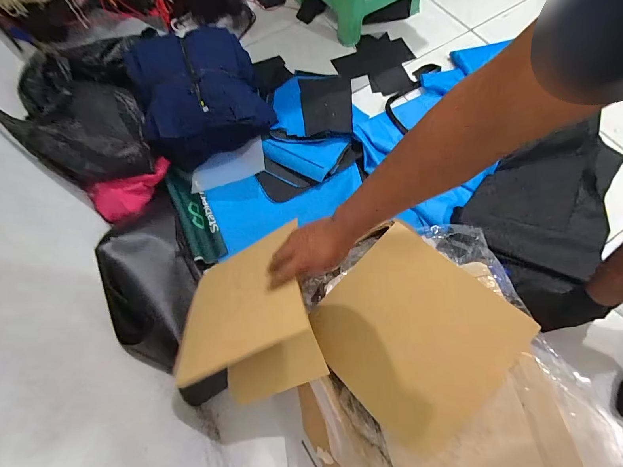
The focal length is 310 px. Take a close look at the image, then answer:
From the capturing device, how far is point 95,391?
0.432 meters

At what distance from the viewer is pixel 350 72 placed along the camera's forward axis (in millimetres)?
1082

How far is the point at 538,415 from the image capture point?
465 mm

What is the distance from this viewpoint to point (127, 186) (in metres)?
0.816

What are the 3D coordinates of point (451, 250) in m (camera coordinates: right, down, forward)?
(0.268, 0.033, 0.586)

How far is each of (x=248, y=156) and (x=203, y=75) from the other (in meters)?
0.230

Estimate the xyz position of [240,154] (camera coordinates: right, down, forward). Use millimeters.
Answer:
(-205, -228, 883)

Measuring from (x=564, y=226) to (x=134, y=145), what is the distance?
1128 millimetres

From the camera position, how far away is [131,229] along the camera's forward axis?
72.7 centimetres

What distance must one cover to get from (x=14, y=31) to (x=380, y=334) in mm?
1457

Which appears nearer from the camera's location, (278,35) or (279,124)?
(279,124)

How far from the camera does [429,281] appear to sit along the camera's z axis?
571 mm

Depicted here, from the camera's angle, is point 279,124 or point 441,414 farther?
point 279,124

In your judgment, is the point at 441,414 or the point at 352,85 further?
the point at 352,85

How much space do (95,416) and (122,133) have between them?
0.639 metres

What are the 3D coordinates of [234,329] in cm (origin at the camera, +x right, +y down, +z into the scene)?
(-12.7, 15.8, 50.5)

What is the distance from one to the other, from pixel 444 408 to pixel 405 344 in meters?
0.109

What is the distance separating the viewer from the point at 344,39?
3.662ft

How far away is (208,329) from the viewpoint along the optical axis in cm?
54.7

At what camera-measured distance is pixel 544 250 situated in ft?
2.563

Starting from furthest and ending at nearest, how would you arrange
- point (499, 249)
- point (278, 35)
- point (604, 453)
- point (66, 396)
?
point (278, 35)
point (499, 249)
point (604, 453)
point (66, 396)

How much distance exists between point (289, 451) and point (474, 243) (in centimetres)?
59.5

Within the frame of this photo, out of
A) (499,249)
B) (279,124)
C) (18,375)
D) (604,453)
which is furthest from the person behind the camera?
(279,124)
